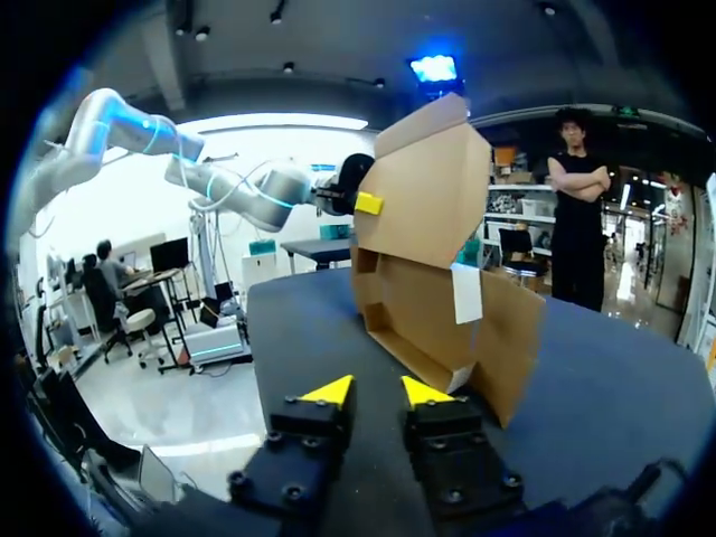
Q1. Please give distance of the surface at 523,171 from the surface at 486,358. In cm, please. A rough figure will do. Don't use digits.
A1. Two hundred seventy-seven centimetres.

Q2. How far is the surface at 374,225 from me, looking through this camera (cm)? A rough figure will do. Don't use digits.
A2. Thirty-one centimetres.

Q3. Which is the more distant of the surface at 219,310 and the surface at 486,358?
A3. The surface at 219,310.

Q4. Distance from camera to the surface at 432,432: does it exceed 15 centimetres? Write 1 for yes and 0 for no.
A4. 0

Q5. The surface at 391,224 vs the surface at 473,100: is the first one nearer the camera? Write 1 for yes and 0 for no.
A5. 1

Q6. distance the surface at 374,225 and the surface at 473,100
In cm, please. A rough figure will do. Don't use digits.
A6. Three hundred seventy-nine centimetres.

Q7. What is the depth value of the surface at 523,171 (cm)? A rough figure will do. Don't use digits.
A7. Two hundred two centimetres.

